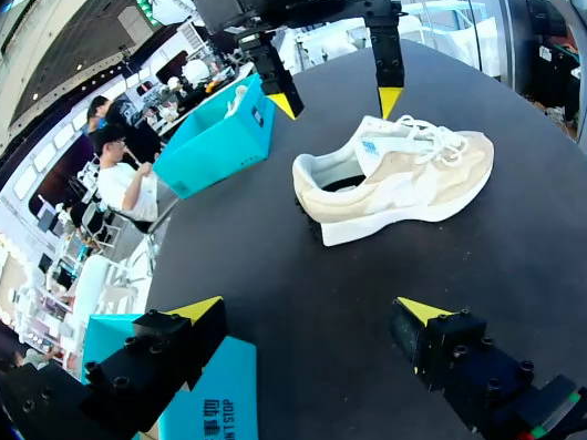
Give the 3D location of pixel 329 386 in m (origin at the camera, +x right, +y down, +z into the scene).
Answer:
(0.036, 0.186, 0.211)

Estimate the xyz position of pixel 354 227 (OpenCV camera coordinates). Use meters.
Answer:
(0.078, 0.010, 0.291)

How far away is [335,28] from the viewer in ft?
5.158

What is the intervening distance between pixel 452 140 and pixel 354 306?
228mm

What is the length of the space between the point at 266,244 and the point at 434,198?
0.858 feet

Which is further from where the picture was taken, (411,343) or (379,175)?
(379,175)

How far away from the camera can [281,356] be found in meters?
0.258

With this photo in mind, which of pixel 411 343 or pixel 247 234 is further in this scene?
pixel 247 234

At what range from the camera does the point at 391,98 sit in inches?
6.06

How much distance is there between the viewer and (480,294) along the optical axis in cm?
18.7

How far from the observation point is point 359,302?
25.7 centimetres

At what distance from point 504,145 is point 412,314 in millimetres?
386

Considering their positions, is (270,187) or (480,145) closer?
(480,145)

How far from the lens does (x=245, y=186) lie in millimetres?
514

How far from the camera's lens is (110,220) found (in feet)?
13.514

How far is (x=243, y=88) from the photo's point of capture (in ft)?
2.234

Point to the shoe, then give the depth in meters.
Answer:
[394,181], 0.233 meters

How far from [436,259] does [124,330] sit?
0.458 meters
